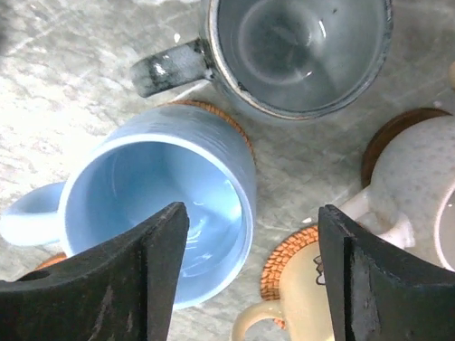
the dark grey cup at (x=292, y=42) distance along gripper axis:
126 mm
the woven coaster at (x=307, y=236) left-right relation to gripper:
right
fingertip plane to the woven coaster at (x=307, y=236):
50 mm
